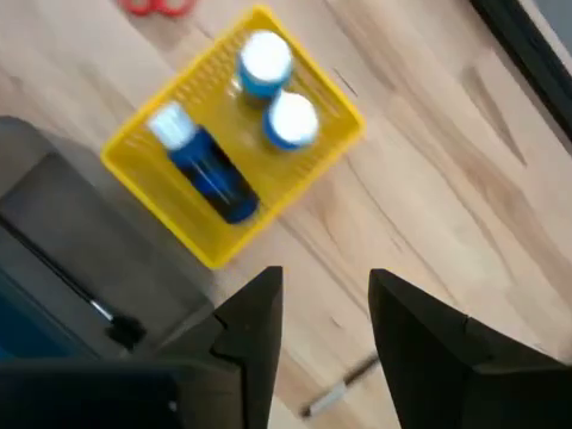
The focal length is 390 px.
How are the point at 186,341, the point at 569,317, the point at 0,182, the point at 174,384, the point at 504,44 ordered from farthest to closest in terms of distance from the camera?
the point at 569,317
the point at 504,44
the point at 0,182
the point at 186,341
the point at 174,384

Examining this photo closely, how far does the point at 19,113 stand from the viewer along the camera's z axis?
1.005 feet

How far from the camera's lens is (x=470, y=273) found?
1.168ft

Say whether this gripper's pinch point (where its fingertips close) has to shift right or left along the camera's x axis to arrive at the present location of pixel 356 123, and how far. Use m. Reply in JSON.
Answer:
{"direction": "right", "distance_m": 0.039}

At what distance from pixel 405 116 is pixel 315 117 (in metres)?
0.140

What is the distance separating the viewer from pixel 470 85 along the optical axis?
337mm

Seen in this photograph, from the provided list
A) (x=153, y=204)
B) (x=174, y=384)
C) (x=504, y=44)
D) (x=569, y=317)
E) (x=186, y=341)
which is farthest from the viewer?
(x=569, y=317)

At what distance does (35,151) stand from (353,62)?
0.266 meters

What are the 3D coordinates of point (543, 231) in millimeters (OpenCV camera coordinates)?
(243, 16, 358)

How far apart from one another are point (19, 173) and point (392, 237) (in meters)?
0.314

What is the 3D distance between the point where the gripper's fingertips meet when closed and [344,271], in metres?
0.242

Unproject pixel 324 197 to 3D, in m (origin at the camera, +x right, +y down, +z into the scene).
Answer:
(0.034, -0.015, 0.337)

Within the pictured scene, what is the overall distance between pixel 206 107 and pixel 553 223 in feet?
1.091

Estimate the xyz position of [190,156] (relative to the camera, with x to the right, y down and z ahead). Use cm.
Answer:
(-6.5, -3.9, 26.5)

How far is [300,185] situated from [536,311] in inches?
10.74

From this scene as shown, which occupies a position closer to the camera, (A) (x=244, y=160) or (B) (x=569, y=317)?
(A) (x=244, y=160)

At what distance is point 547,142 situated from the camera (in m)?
0.348

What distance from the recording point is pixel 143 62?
0.311 meters

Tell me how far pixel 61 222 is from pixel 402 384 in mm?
317

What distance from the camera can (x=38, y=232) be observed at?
1.040ft

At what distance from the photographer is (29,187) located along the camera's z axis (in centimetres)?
31.3

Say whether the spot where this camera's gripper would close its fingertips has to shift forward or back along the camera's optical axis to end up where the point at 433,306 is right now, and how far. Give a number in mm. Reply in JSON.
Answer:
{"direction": "back", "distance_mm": 31}

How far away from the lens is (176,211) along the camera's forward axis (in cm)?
29.6

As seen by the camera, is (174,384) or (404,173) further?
(404,173)

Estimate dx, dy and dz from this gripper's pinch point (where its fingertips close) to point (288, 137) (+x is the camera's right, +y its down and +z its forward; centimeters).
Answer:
(-1.0, -6.4, 12.0)

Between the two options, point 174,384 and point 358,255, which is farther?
point 358,255

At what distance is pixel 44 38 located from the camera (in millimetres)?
302
